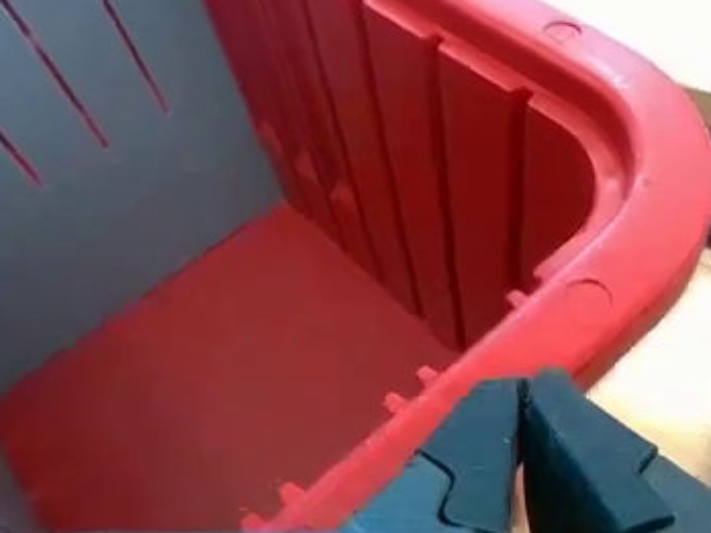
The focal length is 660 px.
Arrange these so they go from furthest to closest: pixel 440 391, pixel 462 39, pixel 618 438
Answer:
pixel 462 39
pixel 440 391
pixel 618 438

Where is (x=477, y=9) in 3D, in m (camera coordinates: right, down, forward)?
(0.030, -0.063, 0.161)

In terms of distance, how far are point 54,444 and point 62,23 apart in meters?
0.187

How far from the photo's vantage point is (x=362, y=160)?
0.840 ft

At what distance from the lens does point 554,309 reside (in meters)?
0.113

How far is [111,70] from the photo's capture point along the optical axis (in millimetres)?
292

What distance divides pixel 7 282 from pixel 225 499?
0.136 m

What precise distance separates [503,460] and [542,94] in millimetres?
107

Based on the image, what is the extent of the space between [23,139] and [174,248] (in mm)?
93

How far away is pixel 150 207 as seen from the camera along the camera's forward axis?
13.39 inches

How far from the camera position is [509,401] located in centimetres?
8.8

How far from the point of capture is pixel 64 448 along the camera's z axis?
331 millimetres

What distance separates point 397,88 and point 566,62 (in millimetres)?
66

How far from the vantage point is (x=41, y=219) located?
0.312 meters

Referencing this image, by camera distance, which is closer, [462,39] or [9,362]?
[462,39]

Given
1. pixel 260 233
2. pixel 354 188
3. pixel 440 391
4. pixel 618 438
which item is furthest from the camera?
pixel 260 233

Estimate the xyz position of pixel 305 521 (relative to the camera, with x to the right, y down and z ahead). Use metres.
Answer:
(-0.007, 0.039, 0.103)

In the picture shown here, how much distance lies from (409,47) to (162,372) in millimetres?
223

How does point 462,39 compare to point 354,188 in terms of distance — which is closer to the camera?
point 462,39

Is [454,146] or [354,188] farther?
[354,188]

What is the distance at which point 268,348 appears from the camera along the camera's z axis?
33.8 centimetres

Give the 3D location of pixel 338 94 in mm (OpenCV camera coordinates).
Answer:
(-5, -60, 239)

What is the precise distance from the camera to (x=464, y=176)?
19.7 centimetres
